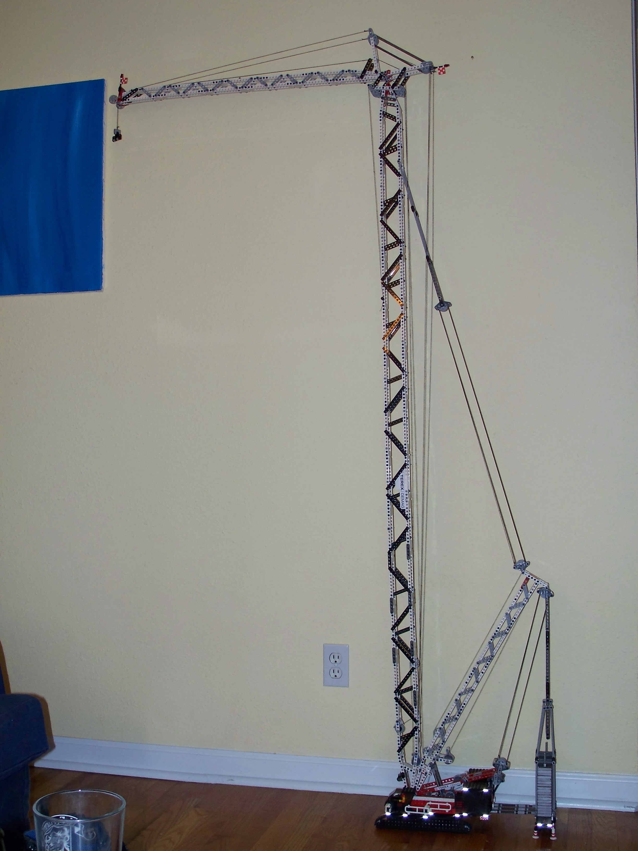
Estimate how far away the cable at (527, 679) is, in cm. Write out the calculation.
Endpoints: (544, 612), (507, 757)
True size ~ 34.8 cm
Apparent size = sqrt((544 - 507)**2 + (757 - 612)**2) = 150 px
Focal length ~ 1060 px
Distance from the camera = focal length * true size / apparent size = 1060 * 34.8 / 150 = 245.9 cm
